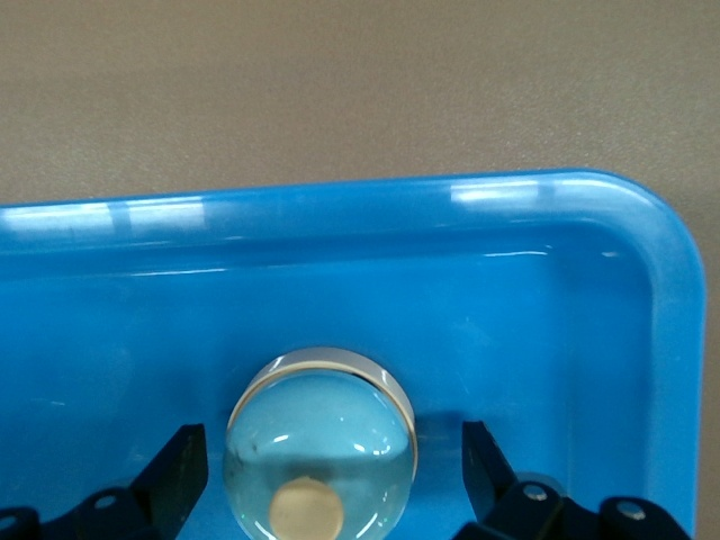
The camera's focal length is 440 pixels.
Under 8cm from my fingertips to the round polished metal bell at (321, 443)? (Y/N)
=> Y
